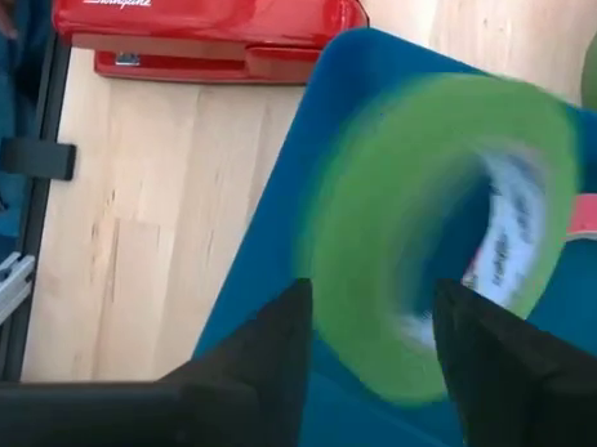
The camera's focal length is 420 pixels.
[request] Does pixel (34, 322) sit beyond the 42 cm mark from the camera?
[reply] no
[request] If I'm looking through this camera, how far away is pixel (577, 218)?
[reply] Close to 17.6 cm.
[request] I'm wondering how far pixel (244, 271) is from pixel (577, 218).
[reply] Roughly 16.4 cm in a straight line.
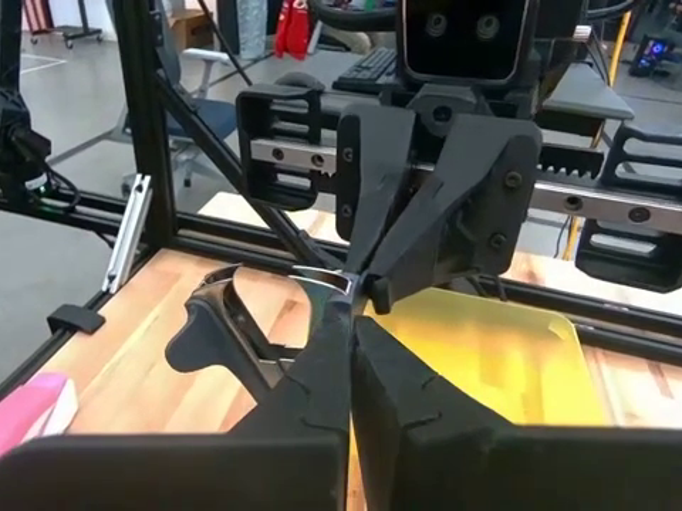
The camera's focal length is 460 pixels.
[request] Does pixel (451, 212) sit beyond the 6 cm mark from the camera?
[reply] yes
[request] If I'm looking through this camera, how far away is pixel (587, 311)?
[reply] Close to 58.2 cm.
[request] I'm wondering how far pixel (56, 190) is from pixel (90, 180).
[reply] Roughly 202.4 cm in a straight line.
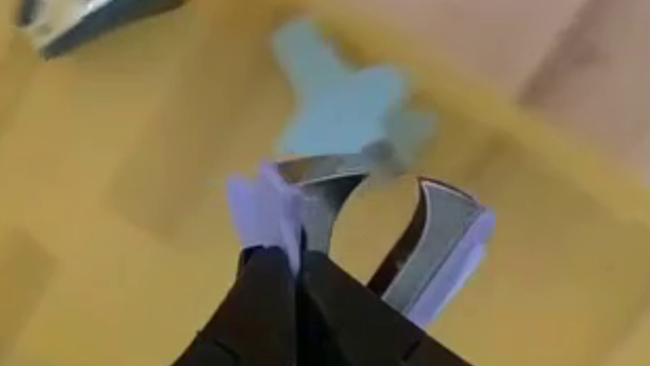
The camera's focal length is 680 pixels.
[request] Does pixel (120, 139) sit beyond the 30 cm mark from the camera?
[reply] no
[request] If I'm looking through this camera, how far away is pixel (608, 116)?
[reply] Close to 20.9 cm.
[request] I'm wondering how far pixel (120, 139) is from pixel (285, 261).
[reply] Roughly 13.3 cm in a straight line.
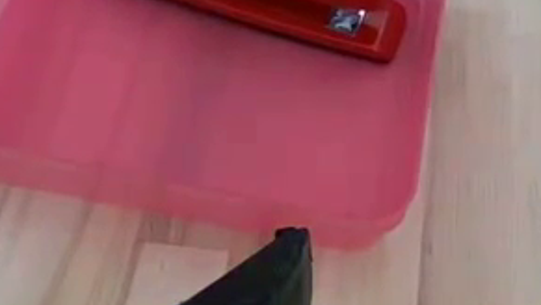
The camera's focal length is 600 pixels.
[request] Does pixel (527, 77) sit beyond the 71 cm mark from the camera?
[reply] no
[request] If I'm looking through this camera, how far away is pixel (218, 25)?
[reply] Close to 35.3 cm.
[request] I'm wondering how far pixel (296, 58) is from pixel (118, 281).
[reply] Roughly 14.8 cm in a straight line.
